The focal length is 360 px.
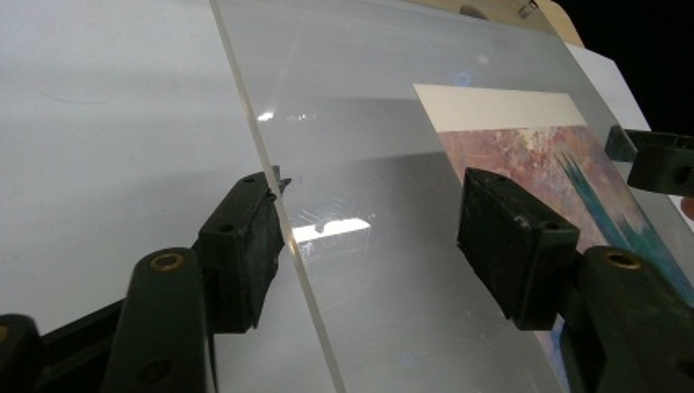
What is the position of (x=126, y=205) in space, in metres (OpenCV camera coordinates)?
(-0.068, 0.003, 0.110)

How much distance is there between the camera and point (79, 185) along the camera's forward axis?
0.105 m

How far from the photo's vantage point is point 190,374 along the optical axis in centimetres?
4.7

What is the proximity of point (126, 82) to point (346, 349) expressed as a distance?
0.402 feet

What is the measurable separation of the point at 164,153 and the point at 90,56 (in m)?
0.041

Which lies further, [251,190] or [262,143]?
[262,143]

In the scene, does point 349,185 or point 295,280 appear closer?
point 295,280

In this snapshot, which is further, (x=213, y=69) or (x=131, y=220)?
(x=213, y=69)

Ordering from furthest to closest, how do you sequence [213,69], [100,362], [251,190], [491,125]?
[491,125]
[213,69]
[251,190]
[100,362]

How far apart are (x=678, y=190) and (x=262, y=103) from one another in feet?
0.711

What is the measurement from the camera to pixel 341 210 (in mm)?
143

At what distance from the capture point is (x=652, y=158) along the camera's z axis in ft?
0.607

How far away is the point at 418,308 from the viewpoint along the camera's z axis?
0.476ft

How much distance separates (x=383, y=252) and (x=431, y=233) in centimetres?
3.2

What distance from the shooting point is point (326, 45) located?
17.8 cm

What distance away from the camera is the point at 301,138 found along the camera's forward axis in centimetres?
14.7

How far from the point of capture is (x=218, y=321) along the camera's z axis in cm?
7.6

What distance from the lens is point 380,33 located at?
8.03 inches

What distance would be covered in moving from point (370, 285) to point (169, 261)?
82mm

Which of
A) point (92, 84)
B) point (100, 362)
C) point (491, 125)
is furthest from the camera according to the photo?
point (491, 125)

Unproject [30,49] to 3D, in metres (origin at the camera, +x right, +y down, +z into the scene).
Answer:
(-0.099, -0.046, 0.111)

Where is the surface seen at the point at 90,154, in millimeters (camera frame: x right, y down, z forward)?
(-79, -13, 109)

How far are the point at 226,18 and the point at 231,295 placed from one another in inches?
5.06
